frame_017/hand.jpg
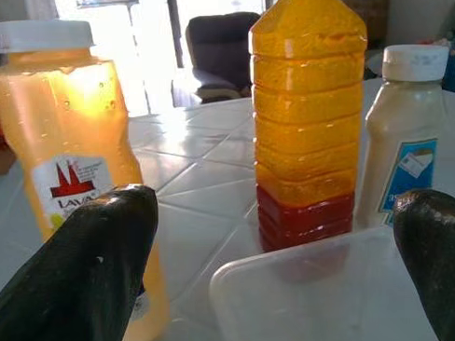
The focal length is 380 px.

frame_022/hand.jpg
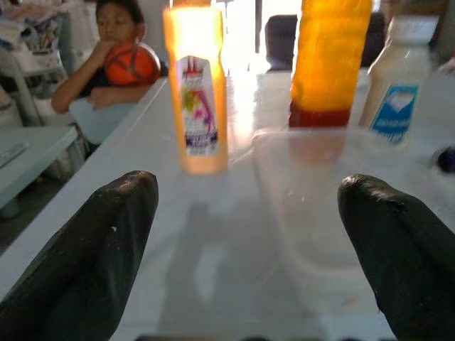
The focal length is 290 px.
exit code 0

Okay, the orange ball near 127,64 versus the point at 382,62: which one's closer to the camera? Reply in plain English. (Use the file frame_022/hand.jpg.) Between the point at 382,62 and the orange ball near 127,64, the nearer to the camera turns out to be the point at 382,62.
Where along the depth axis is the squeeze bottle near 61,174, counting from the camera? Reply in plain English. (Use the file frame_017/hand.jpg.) The estimated depth of the squeeze bottle near 61,174 from the camera is 7 inches.
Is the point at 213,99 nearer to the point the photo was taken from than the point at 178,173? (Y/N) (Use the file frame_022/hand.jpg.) Y
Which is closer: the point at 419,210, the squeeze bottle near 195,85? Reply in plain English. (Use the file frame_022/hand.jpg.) The point at 419,210 and the squeeze bottle near 195,85 differ in depth, and the closer of them is the point at 419,210.
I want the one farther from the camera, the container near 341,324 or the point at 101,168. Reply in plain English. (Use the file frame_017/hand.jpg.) Between the container near 341,324 and the point at 101,168, the greater distance from the camera belongs to the container near 341,324.
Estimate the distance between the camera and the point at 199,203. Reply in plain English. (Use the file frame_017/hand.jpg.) The z-distance from the camera to the point at 199,203 is 15 inches.
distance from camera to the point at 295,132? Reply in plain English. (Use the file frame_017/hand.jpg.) Measured from the camera, the point at 295,132 is 9 inches away.
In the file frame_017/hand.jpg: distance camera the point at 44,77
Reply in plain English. The point at 44,77 sits 6 inches from the camera.
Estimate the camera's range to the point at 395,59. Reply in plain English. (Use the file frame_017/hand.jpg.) The point at 395,59 has a depth from the camera of 10 inches.
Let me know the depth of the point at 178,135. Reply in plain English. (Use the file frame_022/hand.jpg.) Along the camera's viewing axis, the point at 178,135 is 11 inches out.
